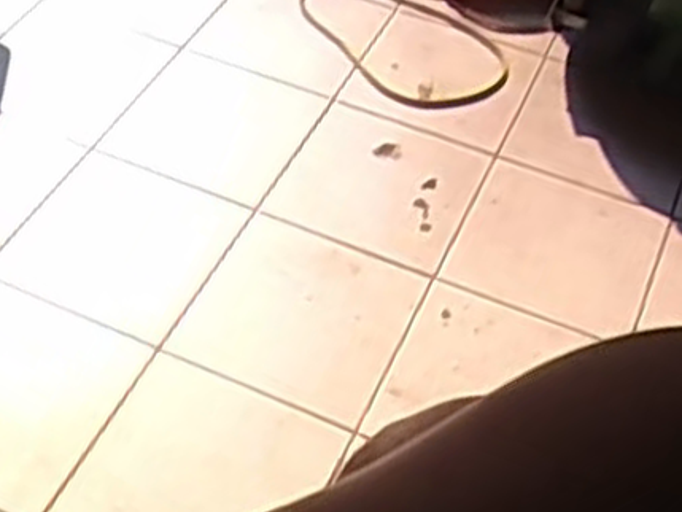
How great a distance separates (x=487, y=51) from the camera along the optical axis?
137.3cm

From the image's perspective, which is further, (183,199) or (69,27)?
(69,27)

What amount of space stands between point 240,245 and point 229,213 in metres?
0.037

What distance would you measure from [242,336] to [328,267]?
0.124 m

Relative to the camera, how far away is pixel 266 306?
1081 mm

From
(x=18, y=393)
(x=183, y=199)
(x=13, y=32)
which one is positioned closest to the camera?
(x=18, y=393)

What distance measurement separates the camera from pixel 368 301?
1.108 m

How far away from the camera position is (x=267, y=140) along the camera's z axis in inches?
47.97

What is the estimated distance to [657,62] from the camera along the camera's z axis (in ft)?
4.440

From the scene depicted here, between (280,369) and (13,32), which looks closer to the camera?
(280,369)

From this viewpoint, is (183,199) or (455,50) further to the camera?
(455,50)

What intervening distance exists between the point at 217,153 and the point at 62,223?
7.00 inches

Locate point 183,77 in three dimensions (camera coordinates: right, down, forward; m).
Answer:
(-0.180, -0.205, 1.287)

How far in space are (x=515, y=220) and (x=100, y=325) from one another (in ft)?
1.407

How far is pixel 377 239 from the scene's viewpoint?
115.0 centimetres

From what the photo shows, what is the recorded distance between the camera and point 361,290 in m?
1.116

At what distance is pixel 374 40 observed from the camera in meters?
1.367

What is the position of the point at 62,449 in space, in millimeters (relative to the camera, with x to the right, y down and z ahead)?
(-235, 162, 976)

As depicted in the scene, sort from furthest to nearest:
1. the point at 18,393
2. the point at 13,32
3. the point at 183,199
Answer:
the point at 13,32
the point at 183,199
the point at 18,393

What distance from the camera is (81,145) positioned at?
1196 mm

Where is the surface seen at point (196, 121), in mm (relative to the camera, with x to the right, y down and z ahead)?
(-159, -148, 1240)

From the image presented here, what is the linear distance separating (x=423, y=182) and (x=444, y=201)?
39mm

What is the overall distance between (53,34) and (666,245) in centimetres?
73.1
